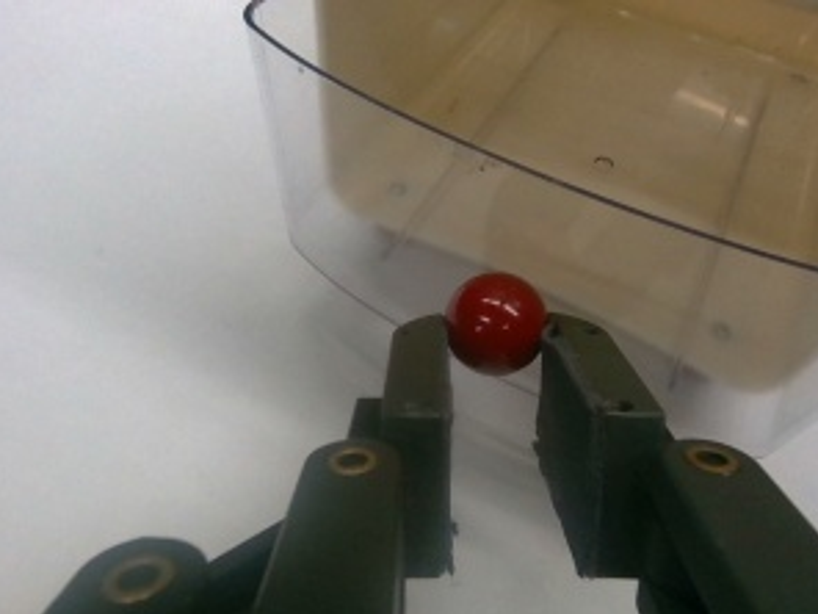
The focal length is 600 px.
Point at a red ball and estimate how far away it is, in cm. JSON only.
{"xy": [496, 313], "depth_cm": 9.7}
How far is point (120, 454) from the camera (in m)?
0.141
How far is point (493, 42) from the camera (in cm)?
20.5
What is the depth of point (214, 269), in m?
0.173
